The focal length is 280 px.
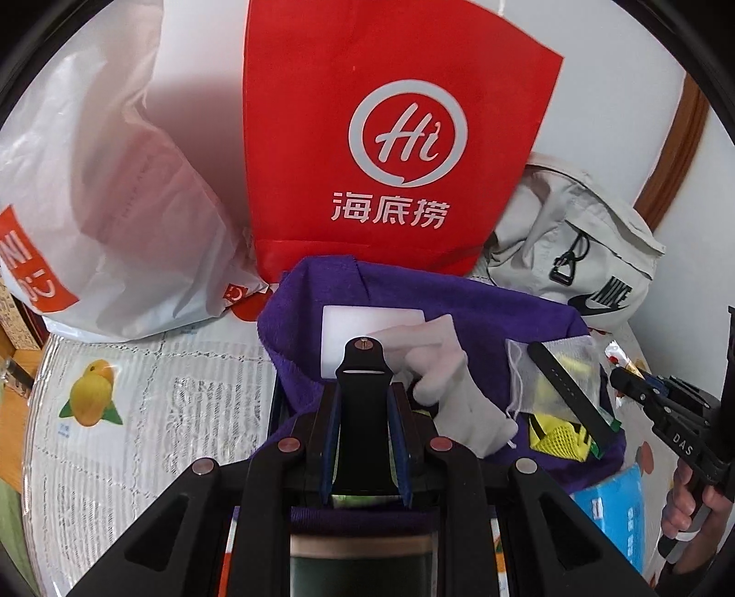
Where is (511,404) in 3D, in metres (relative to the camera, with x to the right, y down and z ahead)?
(0.126, 0.073, 0.208)

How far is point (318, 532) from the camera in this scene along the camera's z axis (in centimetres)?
10.6

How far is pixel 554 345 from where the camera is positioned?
0.777 ft

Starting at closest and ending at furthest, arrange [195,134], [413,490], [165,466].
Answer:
1. [413,490]
2. [165,466]
3. [195,134]

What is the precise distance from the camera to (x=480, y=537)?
0.142ft

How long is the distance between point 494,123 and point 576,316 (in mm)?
251

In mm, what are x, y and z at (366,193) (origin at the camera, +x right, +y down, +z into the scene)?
(3, -96, 199)

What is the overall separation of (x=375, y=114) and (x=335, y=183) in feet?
0.20

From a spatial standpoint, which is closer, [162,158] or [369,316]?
[162,158]

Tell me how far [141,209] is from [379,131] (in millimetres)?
160

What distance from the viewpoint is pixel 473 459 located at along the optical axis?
6.9cm

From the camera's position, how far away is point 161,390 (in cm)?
18.0

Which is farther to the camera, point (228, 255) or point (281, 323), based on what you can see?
point (228, 255)

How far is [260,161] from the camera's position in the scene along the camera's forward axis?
16.6cm

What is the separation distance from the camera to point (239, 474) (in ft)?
0.23

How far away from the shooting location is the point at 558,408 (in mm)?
199

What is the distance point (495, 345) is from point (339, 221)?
19.1cm

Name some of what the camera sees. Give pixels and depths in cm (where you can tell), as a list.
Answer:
- white plastic bag [105,207]
- purple cloth [482,303]: 27.1 cm
- red paper bag [394,137]: 16.3 cm
- black strap [560,385]: 21.4 cm
- white block [358,330]
- blue packet [616,515]
